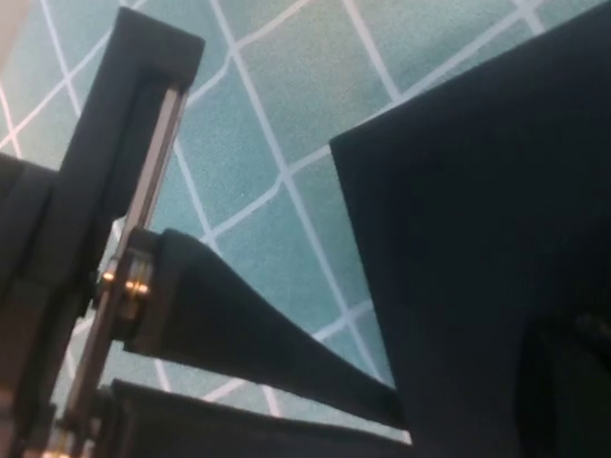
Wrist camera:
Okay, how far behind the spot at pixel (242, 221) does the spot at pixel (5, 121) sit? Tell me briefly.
Just about 3.6 inches.
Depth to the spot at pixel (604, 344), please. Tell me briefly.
4.1 inches, roughly.
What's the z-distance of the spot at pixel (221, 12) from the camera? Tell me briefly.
11.1 inches or so.
